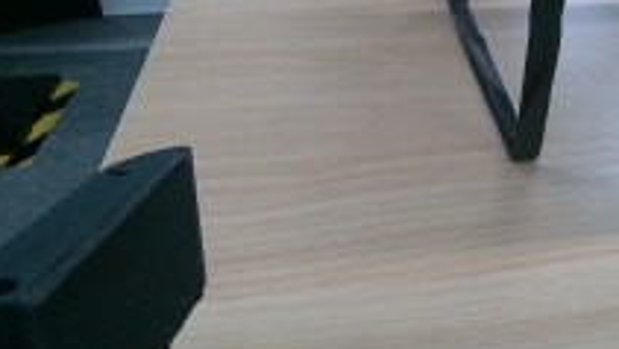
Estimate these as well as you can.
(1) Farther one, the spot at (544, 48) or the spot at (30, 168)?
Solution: The spot at (30, 168)
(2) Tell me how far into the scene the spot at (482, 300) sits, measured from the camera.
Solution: 7.7in
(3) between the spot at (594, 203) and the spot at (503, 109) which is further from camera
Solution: The spot at (503, 109)
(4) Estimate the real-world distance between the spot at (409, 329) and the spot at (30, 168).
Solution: 50.4in
